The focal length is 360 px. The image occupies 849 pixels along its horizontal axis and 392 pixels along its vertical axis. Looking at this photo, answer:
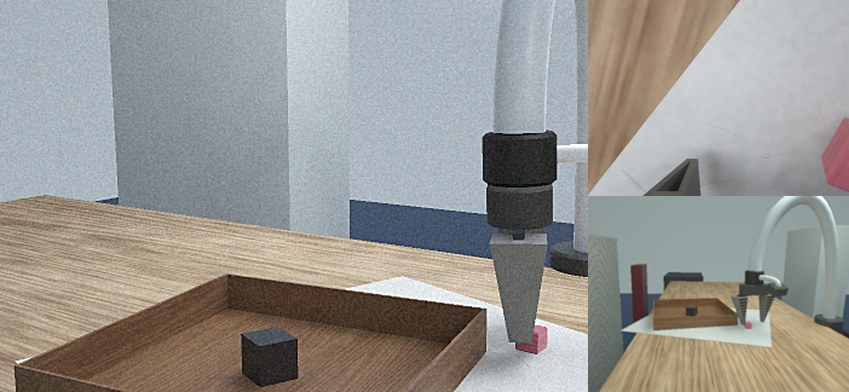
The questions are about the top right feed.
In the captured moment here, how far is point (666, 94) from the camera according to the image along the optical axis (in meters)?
0.13

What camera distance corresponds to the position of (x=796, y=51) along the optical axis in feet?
0.39

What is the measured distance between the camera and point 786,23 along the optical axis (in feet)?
0.38

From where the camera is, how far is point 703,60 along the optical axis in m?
0.13

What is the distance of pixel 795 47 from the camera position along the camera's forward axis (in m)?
0.12

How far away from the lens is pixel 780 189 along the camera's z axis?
0.14 metres

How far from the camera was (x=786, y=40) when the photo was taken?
0.12 m

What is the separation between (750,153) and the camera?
0.456 ft

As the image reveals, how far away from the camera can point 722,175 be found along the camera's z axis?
0.14m
